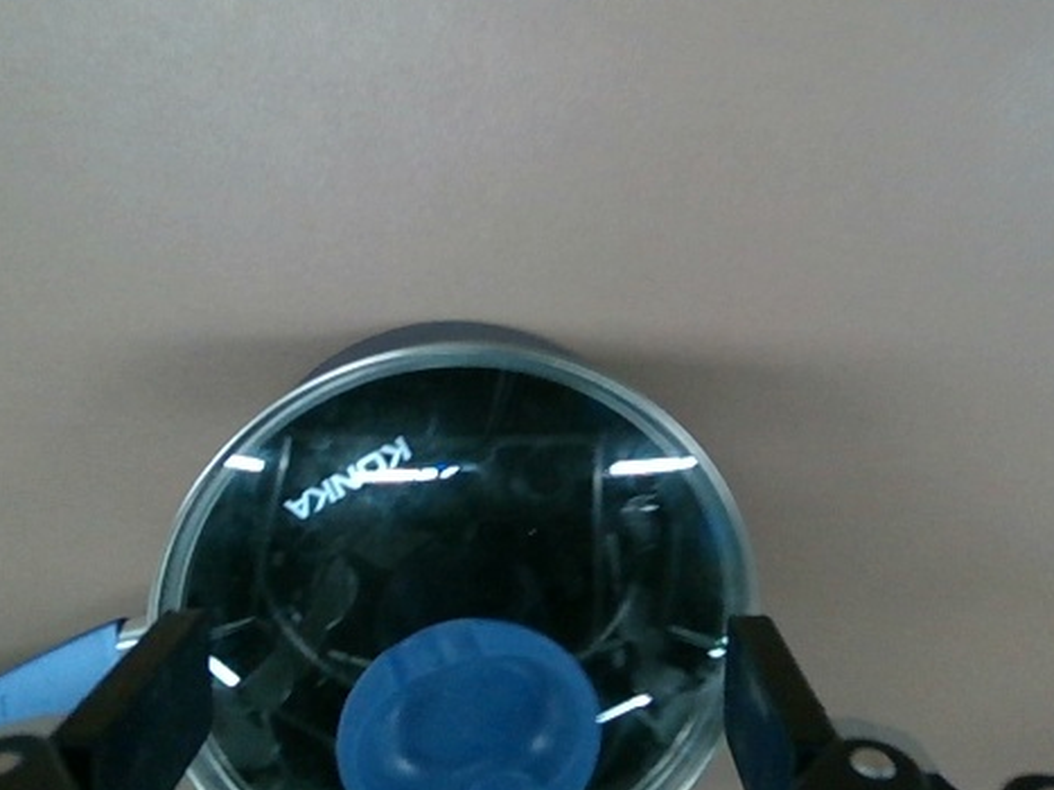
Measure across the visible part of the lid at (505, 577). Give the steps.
Actual size: about 16.9 cm
Opposite edges: (158, 581), (750, 575)
Apparent size = sqrt((750 - 158)^2 + (581 - 575)^2) = 592 px
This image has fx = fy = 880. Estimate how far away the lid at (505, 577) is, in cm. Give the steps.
Distance = focal length * actual size / apparent size = 880 * 16.9 / 592 = 25.1 cm
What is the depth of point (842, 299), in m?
0.34
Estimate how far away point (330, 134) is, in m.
0.31
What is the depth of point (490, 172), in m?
0.32
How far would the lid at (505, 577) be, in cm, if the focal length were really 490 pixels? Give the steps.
Distance = focal length * actual size / apparent size = 490 * 16.9 / 592 = 14.0 cm
